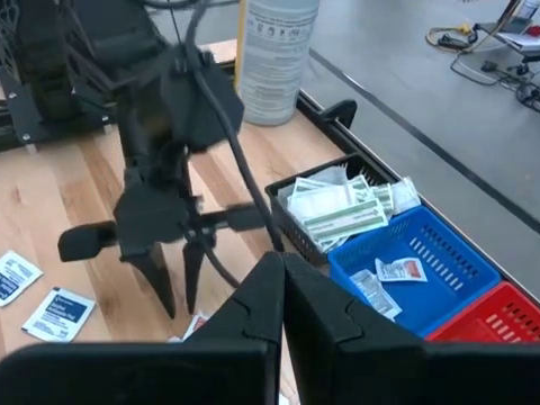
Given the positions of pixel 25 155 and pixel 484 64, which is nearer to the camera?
pixel 25 155

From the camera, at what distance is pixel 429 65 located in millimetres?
2786

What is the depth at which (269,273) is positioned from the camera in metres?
0.09

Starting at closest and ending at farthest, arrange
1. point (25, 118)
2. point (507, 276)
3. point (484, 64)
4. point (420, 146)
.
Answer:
point (507, 276) → point (25, 118) → point (420, 146) → point (484, 64)

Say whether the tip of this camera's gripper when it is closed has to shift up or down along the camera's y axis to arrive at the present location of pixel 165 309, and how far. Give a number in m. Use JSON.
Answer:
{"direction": "down", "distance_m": 0.085}

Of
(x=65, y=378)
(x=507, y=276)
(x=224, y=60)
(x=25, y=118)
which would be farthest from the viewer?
(x=224, y=60)

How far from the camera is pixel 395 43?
2961 millimetres

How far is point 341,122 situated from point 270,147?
14.8 cm

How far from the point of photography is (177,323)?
0.36 m

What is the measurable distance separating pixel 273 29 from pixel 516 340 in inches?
18.05

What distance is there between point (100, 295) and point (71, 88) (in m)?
0.29

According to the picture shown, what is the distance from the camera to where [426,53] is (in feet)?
9.58

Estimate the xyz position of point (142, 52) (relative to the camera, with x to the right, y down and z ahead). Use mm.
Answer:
(-101, -118, 282)

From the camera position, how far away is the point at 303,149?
57.6 centimetres

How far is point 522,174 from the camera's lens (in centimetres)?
206.8

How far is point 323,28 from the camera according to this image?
118.20 inches

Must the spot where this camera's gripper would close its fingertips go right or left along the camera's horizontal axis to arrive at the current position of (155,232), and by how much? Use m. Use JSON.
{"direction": "left", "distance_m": 0.094}

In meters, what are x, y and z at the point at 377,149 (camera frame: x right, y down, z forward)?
(0.585, -0.293, 2.048)

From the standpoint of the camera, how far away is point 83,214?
432 millimetres

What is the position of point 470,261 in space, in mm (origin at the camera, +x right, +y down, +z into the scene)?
(218, 64, 412)

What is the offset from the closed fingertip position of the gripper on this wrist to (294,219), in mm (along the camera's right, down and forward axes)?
(23, 1, 303)

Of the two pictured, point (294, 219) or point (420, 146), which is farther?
point (420, 146)

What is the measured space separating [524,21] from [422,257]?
342.9 cm

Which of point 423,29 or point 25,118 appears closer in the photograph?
point 25,118

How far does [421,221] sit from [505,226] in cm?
162.7

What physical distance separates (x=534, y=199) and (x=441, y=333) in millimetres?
1999

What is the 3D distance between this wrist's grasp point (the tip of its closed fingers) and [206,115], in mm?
179
